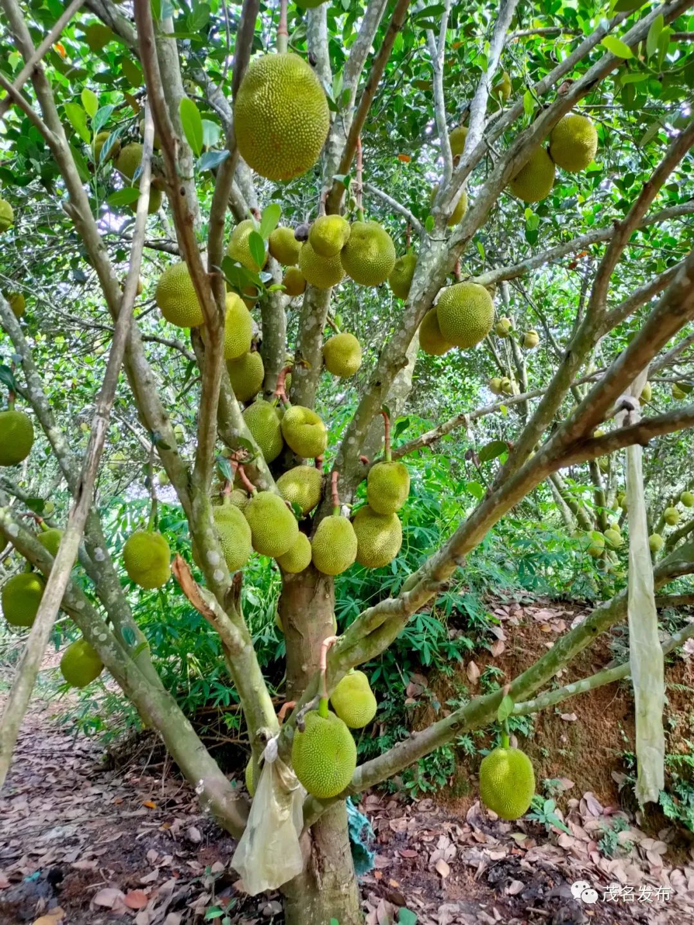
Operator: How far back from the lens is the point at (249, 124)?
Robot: 1.31 m
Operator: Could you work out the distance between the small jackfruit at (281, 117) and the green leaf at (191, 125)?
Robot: 0.17 m
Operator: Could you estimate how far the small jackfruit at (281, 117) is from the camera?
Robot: 1.36 m
